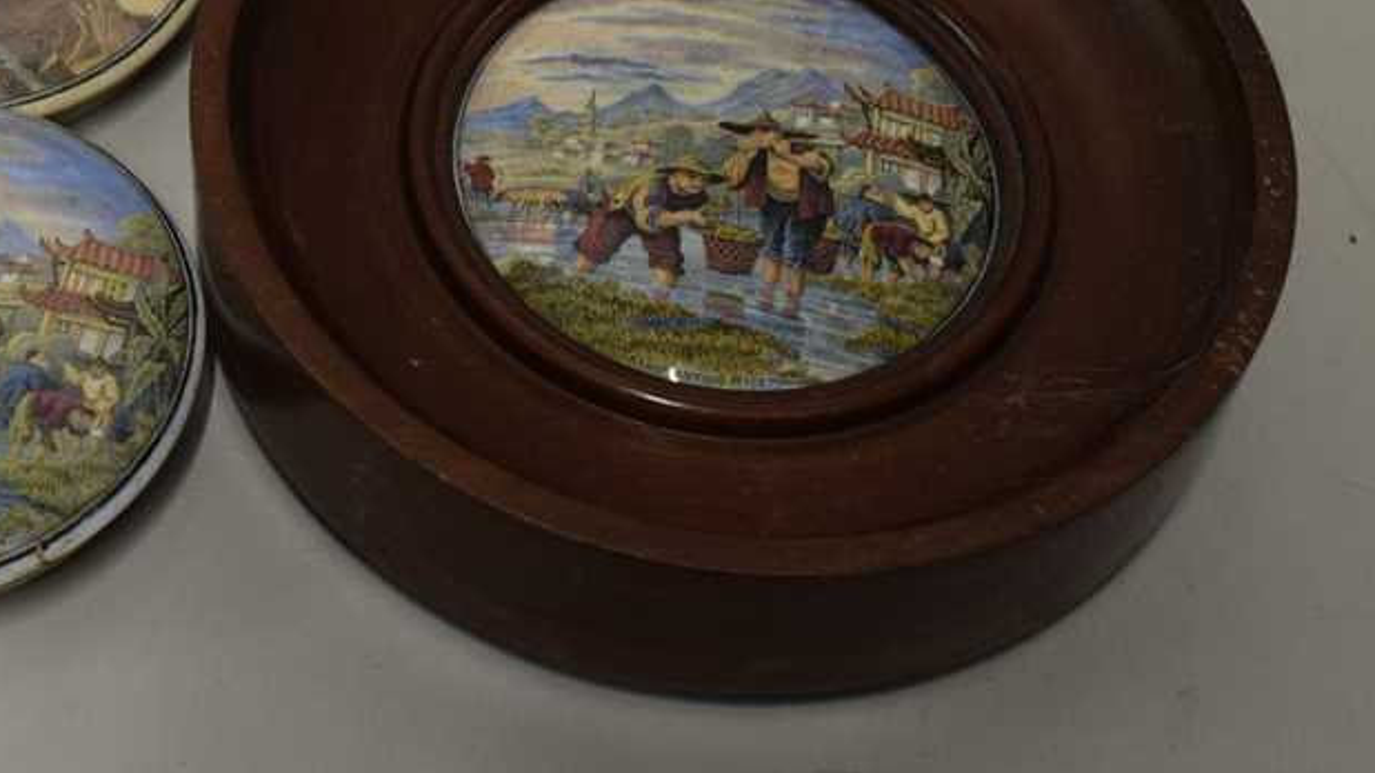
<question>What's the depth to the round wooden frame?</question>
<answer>~39.8 cm.</answer>
